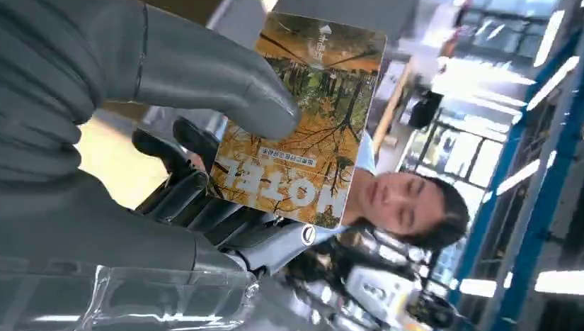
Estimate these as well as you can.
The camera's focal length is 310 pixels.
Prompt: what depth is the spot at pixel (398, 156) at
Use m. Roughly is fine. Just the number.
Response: 3.0

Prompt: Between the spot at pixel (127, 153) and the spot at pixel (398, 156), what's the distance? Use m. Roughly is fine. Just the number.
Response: 2.8

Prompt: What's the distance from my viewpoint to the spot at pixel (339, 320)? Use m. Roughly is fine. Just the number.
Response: 1.9

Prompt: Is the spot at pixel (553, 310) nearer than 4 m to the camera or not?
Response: Yep.

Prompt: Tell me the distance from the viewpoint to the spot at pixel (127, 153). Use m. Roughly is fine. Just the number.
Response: 0.5

